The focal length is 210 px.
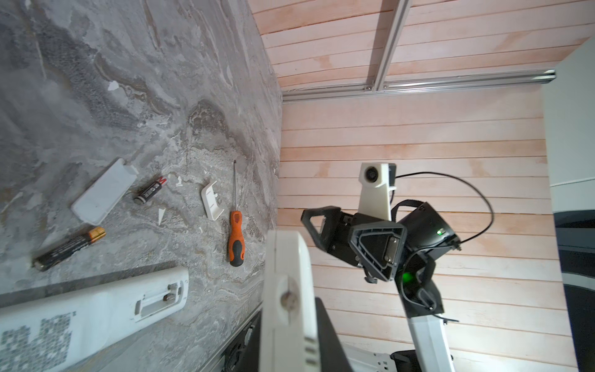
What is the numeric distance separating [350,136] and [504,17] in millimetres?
490

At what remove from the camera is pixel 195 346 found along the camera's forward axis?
0.319 meters

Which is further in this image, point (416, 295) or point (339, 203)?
point (339, 203)

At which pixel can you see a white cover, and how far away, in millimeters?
[103,191], 187 millimeters

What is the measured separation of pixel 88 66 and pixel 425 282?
46.7 centimetres

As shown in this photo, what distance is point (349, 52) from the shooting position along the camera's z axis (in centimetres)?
68.5

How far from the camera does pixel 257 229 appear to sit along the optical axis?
1.891 ft

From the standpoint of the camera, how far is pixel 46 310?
0.138 metres

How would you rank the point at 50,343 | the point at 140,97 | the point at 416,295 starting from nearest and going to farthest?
1. the point at 50,343
2. the point at 140,97
3. the point at 416,295

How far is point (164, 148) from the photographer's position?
25.7 cm

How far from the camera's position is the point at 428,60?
27.41 inches

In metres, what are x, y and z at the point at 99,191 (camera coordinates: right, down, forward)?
(-0.168, 0.000, 0.184)

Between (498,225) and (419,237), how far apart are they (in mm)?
662

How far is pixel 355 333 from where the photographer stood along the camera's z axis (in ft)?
2.494

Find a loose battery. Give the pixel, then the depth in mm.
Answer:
(150,191), 227 mm

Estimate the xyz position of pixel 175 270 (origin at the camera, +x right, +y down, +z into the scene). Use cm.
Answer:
(-14.1, 9.0, 25.5)

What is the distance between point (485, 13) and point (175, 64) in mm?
770

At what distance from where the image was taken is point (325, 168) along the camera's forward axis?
0.845 meters

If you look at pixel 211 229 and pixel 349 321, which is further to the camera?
pixel 349 321
